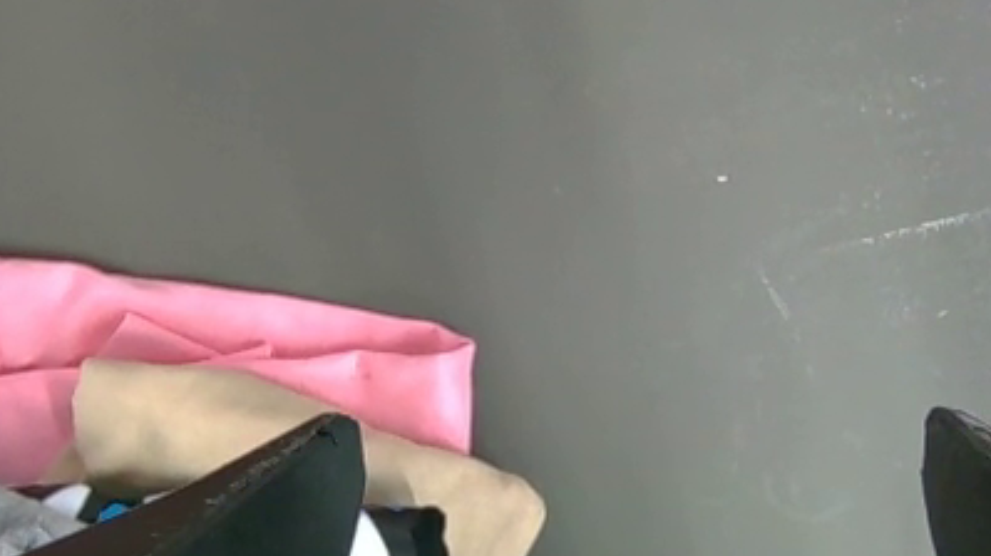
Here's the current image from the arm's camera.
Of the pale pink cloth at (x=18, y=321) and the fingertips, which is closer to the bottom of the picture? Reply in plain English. The fingertips are nearer the bottom of the picture than the pale pink cloth at (x=18, y=321).
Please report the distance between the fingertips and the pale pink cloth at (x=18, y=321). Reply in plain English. Close to 0.308 m.
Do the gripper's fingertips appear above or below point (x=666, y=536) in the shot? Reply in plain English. The gripper's fingertips appear above point (x=666, y=536) in the shot.
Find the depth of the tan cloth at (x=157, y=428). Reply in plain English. That's 0.334 m.
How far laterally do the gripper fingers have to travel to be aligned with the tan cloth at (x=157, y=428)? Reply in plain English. Approximately 0.166 m left.
